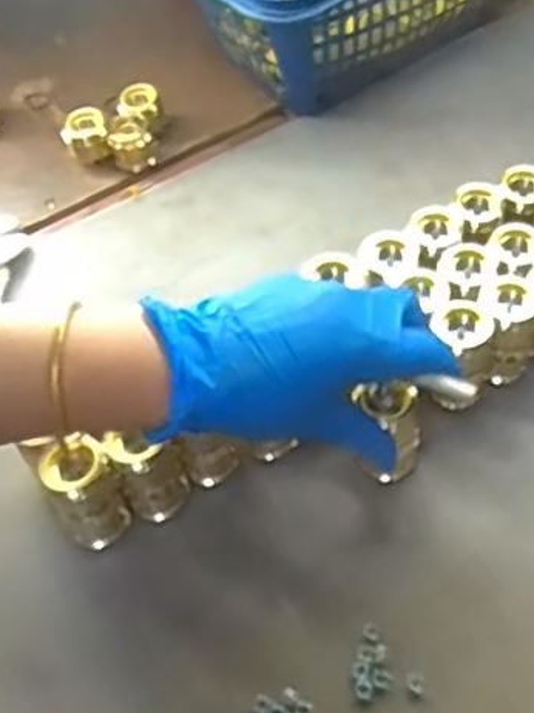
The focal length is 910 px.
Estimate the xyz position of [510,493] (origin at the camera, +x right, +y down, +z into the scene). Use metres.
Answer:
(0.130, 0.073, 0.480)

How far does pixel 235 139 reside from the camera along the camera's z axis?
0.68 meters

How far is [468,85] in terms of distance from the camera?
0.66 meters

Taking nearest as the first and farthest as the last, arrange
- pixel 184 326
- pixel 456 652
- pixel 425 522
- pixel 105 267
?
1. pixel 184 326
2. pixel 456 652
3. pixel 425 522
4. pixel 105 267

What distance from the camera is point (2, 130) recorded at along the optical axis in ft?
2.34

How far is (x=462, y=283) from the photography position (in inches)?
19.51

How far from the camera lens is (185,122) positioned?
679mm

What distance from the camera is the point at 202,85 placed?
70.2 cm

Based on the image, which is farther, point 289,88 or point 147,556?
point 289,88

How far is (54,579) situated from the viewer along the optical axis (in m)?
0.48

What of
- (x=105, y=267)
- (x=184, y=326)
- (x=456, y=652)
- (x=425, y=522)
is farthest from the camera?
(x=105, y=267)

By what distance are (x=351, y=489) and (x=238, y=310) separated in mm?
140

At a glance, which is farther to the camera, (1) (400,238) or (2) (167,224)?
(2) (167,224)

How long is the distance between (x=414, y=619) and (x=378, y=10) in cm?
40.0

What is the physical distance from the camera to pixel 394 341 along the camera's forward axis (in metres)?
0.40

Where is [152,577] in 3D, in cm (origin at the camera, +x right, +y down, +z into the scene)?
(-5.7, 11.2, 47.7)

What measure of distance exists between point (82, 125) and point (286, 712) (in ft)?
1.38

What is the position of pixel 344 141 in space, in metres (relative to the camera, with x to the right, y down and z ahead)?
(0.057, -0.158, 0.659)

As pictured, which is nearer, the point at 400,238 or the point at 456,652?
the point at 456,652

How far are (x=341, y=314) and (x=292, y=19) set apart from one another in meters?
0.28

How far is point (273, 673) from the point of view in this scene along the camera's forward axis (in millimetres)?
438

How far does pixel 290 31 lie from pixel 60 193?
19.6 cm

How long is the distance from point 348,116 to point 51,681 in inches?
16.89
